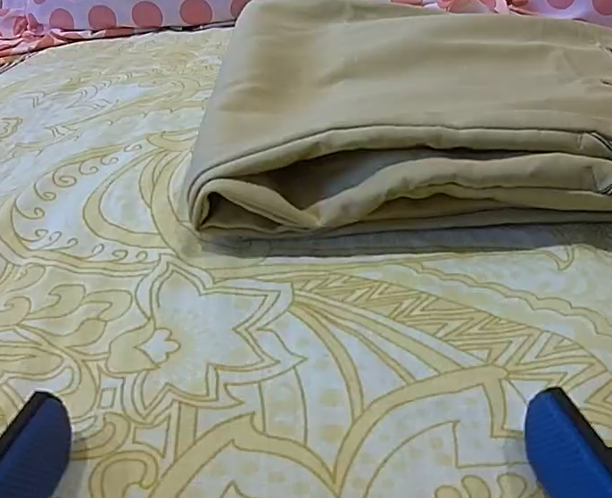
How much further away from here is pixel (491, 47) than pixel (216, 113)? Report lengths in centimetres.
Pixel (491, 47) sits deeper in the scene than pixel (216, 113), by 8.0 cm.
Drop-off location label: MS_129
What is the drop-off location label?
The drop-off location label is MS_129.
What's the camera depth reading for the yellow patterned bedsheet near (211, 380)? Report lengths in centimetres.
Relative to the camera, the yellow patterned bedsheet near (211, 380) sits at a depth of 13.5 cm.
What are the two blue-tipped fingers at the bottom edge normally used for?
They are normally used for gripping and picking up objects.
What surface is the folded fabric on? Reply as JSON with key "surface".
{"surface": "yellow and white patterned cloth"}
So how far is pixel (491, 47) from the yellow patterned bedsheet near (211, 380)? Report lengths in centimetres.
Taking depth into account, pixel (491, 47) and the yellow patterned bedsheet near (211, 380) are 26.4 cm apart.
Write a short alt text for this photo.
A folded piece of tan fabric lies on a yellow and white patterned cloth, with two blue gripper tips in the foreground.
